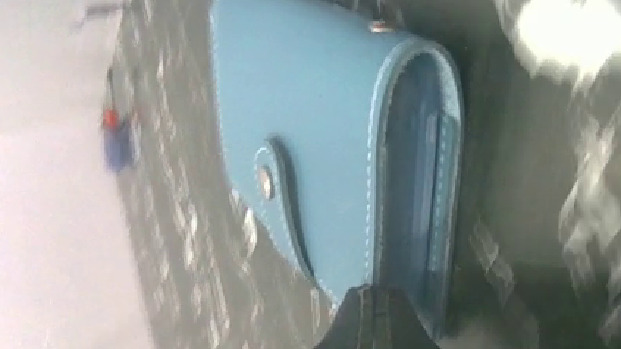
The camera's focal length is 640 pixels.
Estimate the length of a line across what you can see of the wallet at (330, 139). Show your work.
True size: about 7.2 cm
Edge pixels: (318, 285), (342, 9)
Size in pixels = sqrt((342 - 318)^2 + (285 - 9)^2) = 277 px
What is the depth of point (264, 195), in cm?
18.4
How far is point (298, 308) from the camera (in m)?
0.254
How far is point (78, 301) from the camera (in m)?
0.814
